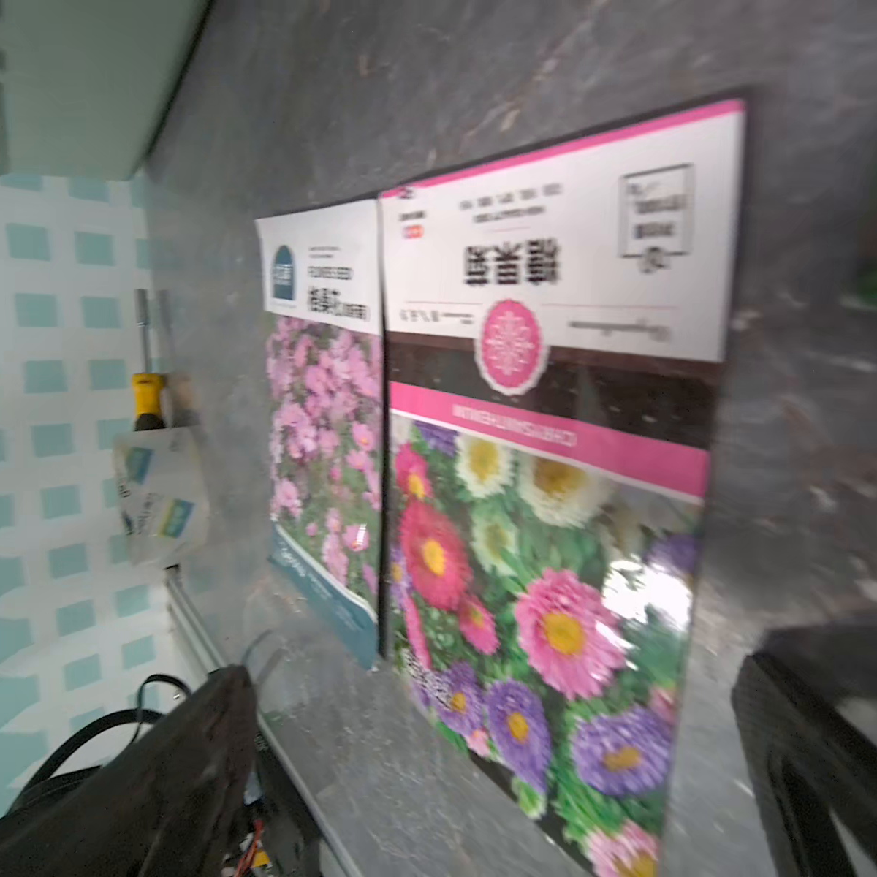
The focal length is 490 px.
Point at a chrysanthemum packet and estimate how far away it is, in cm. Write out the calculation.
Position in the image: (562, 253)
Edge pixels: (522, 810), (563, 142)
Span in pixels = sqrt((563 - 522)^2 + (810 - 142)^2) = 669 px
Real span ≈ 17.5 cm
Distance from the camera = focal length * real span / span in pixels = 490 * 17.5 / 669 = 12.8 cm
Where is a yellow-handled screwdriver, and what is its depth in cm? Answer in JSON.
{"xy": [148, 381], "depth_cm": 46.6}
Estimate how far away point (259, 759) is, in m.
0.34
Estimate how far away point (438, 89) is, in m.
0.15
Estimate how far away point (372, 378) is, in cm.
18.1
